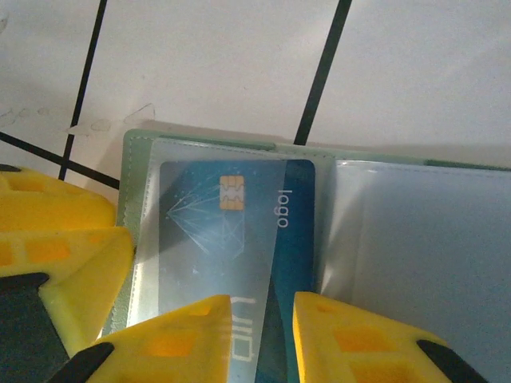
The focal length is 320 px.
Input: If the card holder located at [415, 255] were slid straight up to the top edge of the photo, would it still be in the right half?
(A) no
(B) yes
Output: (B)
Input: To put the card holder located at [415, 255] at the image centre by turning the camera, should the camera turn right or left?
(A) left
(B) right
Output: (B)
